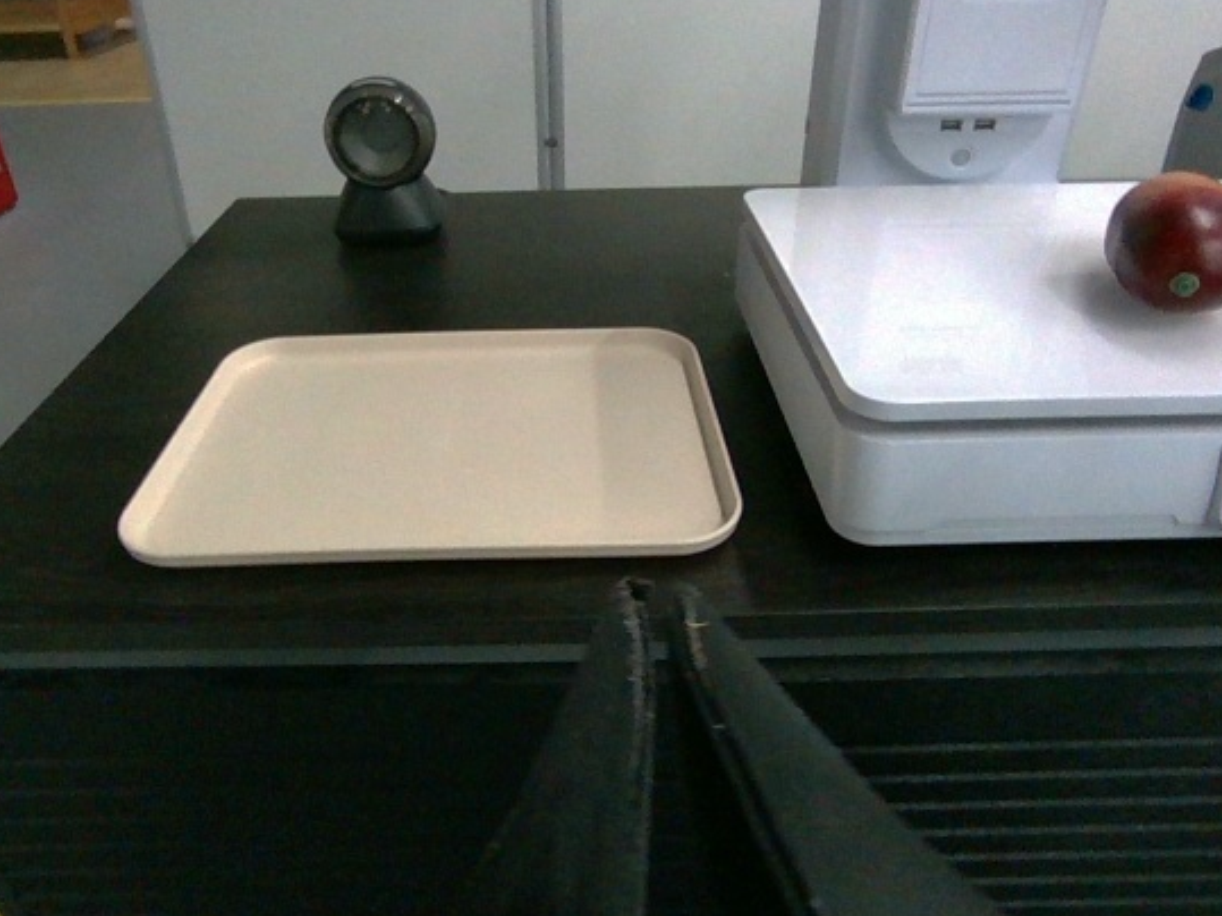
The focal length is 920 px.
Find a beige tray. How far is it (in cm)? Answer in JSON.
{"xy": [527, 445], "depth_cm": 51.4}
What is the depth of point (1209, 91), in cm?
75.8
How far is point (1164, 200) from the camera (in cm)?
42.9
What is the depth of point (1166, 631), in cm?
40.0
